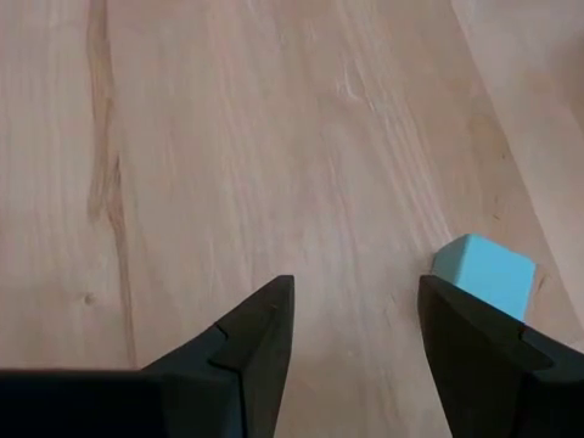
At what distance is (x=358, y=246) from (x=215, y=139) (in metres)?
0.081

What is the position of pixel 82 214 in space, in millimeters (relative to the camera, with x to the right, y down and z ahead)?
(-85, -2, 166)

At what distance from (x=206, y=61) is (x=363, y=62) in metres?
0.080

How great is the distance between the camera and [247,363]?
64 mm

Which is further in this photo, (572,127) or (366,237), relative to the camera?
(572,127)

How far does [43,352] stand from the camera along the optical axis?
0.149m

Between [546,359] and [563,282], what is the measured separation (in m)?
0.145

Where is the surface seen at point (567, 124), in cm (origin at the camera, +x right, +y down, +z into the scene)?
(15.0, -5.1, 20.3)

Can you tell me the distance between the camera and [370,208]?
0.178 meters

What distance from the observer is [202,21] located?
20.3cm

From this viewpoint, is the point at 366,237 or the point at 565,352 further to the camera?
the point at 366,237

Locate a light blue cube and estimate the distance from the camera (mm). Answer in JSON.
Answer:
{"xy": [483, 274], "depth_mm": 142}

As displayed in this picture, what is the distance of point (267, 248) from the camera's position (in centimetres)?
16.8

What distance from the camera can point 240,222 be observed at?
17.1 cm

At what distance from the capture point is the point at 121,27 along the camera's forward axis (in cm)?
19.8

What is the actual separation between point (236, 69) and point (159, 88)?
0.037 meters

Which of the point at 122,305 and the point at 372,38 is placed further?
the point at 372,38

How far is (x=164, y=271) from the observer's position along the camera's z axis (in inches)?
6.36
